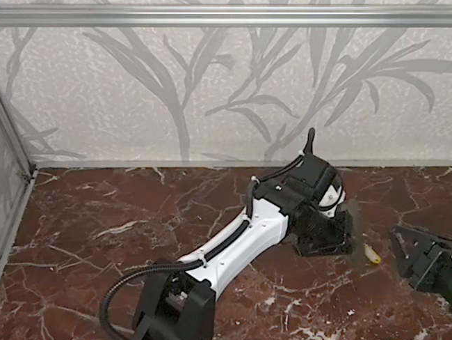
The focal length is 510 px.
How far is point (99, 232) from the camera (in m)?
1.117
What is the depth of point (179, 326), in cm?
63.7
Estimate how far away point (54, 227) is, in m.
1.121
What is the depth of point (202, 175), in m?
1.214
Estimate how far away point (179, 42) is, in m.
1.032
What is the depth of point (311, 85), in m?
1.118
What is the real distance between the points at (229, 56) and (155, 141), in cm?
29.2
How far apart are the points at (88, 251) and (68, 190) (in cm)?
18.9
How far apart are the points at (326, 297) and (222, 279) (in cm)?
40.0
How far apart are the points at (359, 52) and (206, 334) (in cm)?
68.7
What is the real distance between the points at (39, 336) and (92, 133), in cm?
48.6
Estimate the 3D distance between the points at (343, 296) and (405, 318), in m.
0.124
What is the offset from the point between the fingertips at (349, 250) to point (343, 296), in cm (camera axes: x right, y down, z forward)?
-0.5, 9.4, 3.6
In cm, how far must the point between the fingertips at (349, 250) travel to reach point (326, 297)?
11.0
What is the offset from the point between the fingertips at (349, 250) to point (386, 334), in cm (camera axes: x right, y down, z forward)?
6.8, 15.6, -1.3
